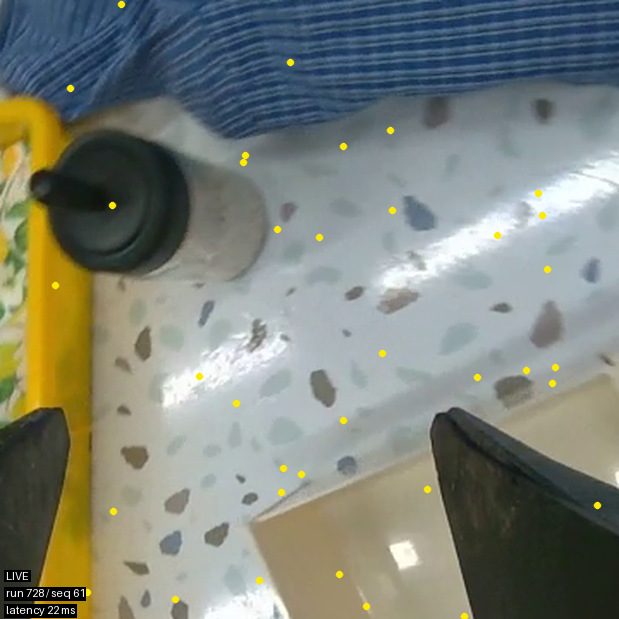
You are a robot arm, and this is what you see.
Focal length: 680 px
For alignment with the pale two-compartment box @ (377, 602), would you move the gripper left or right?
Easy: right.
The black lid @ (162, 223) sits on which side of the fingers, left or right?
I'm going with left.
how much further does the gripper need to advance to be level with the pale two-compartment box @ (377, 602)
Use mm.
37 millimeters.
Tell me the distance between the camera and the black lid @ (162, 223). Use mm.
Estimated at 279 millimeters.
